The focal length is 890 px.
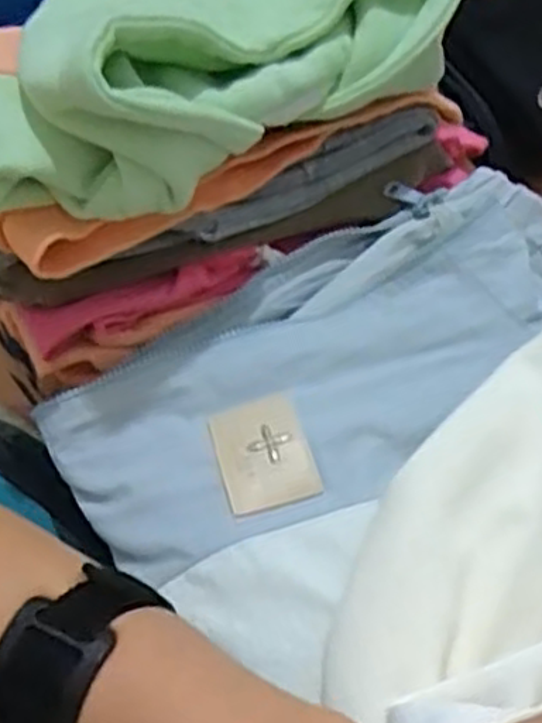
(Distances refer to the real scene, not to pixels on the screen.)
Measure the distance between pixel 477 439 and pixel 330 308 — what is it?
0.433 ft

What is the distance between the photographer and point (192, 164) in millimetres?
448

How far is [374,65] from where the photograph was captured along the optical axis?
0.503 meters

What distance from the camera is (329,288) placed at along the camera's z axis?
1.707 feet

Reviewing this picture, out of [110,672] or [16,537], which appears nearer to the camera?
[110,672]

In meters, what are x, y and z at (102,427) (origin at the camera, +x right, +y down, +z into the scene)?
(-0.090, 0.034, 0.475)

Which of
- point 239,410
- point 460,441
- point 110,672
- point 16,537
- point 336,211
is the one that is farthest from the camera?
point 336,211

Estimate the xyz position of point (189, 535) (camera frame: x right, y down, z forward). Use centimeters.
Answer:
(-3.9, 8.2, 42.7)

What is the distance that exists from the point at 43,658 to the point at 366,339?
256mm

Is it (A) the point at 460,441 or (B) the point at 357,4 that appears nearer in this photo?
(A) the point at 460,441

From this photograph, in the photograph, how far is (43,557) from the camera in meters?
0.324

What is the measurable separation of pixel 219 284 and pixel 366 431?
131 mm

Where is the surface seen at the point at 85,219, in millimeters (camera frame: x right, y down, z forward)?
(-95, -73, 447)

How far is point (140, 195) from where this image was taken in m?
0.441

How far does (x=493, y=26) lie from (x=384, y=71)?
26.5cm

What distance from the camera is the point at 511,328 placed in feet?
1.566

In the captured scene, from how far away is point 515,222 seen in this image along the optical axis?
0.537 meters

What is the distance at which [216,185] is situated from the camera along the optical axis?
1.631 ft

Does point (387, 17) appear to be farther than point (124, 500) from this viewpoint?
Yes

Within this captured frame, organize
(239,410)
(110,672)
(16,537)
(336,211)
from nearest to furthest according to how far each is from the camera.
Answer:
1. (110,672)
2. (16,537)
3. (239,410)
4. (336,211)

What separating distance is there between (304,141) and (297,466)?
0.197m

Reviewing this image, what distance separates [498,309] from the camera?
0.483m

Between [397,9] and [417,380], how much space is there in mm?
222
